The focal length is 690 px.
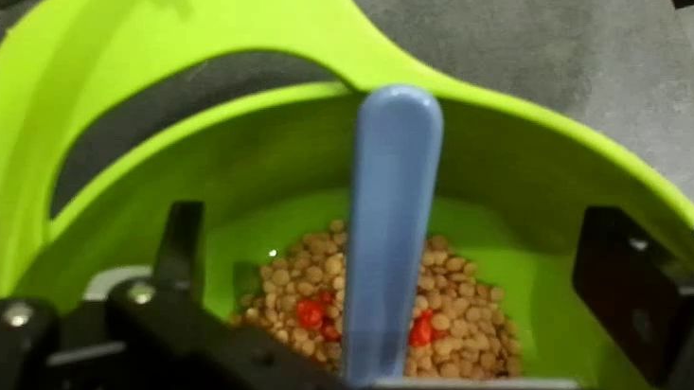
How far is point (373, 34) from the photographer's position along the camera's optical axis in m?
0.144

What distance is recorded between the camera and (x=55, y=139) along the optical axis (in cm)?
14.2

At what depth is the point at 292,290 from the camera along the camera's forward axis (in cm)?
22.5

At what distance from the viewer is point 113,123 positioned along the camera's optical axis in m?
0.225

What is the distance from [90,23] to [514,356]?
6.43 inches

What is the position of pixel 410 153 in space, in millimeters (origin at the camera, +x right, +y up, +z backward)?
(13, 9, -145)

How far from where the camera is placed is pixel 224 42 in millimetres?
141

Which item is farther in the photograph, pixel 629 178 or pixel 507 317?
pixel 507 317

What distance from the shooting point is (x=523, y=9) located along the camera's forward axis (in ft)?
0.754

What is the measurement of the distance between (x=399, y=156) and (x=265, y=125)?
0.033 m

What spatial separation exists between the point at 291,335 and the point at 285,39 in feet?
0.374

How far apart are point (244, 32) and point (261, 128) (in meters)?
0.025

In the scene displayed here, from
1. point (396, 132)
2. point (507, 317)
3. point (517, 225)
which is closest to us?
point (396, 132)

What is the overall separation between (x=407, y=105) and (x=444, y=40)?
0.320 feet

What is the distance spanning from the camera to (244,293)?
0.742 ft

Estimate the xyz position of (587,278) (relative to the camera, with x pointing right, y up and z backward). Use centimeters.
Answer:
(5.4, -1.9, -16.5)

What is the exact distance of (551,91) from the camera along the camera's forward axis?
0.234 meters

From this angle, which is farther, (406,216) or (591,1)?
(591,1)

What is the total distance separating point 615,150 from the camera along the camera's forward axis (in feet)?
0.480

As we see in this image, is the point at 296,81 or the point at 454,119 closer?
the point at 454,119

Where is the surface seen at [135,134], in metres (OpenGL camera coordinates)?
(-0.071, 0.020, -0.226)

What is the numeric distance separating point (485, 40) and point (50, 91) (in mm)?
142

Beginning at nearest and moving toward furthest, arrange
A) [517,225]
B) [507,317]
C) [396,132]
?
[396,132]
[517,225]
[507,317]
